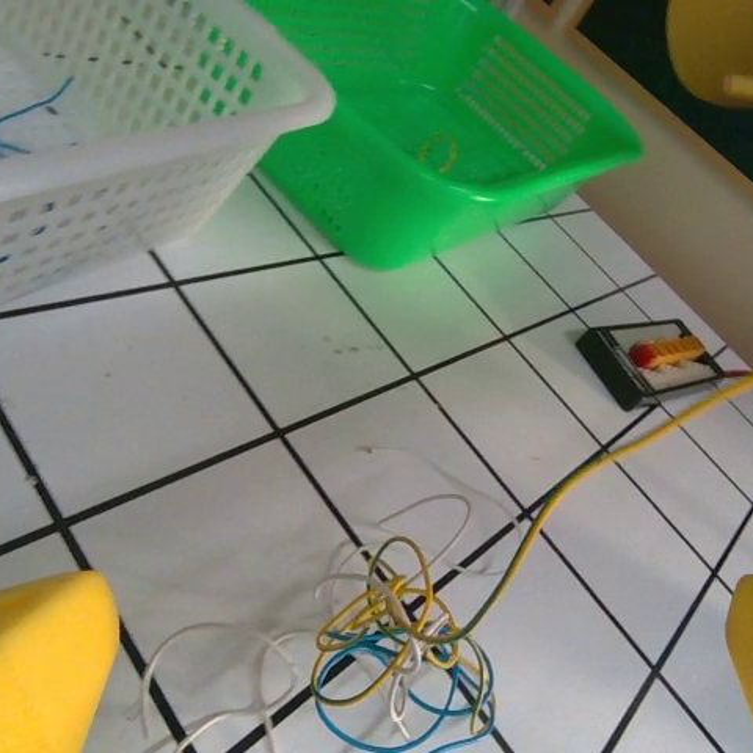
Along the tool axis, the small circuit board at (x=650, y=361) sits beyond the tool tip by 35.7 centimeters.
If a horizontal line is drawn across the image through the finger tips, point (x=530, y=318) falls above it.
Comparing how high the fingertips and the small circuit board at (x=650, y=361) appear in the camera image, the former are lower.
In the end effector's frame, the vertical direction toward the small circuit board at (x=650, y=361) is down.
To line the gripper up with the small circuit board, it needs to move 17.7 centimeters to the right.
